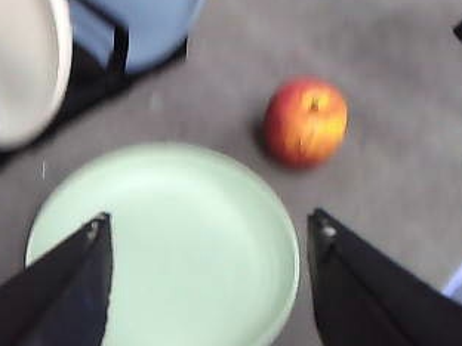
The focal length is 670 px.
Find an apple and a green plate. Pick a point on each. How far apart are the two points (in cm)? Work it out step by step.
Apple: pixel (307, 113), depth: about 55.5 cm
Green plate: pixel (205, 281), depth: about 50.4 cm
Offset in the image plane: about 15.1 cm
Depth offset = 55.5 - 50.4 = 5.1 cm
Distance = sqrt(offset in the image plane^2 + depth offset^2) = sqrt(15.1^2 + 5.1^2) = 15.9 cm
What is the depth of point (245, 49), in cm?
69.6
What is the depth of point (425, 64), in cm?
69.8
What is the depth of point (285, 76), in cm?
67.2
